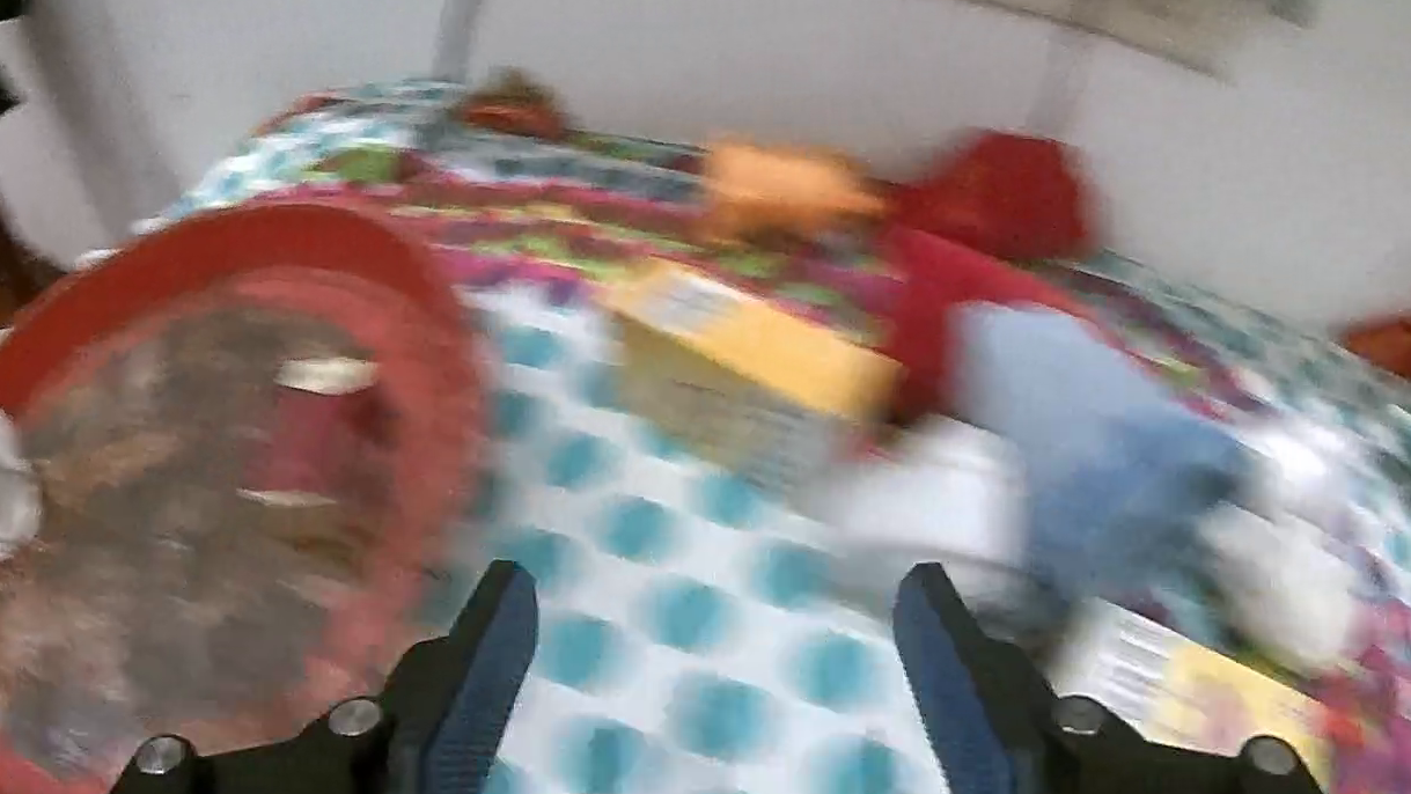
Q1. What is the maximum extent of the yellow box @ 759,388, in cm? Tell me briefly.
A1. around 9 centimetres

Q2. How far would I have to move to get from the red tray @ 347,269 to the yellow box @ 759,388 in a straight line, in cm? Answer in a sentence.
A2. The distance is about 23 centimetres.

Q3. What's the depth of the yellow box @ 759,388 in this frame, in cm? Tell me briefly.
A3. Close to 21 centimetres.

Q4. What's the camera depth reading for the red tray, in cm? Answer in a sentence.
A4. That's 32 centimetres.

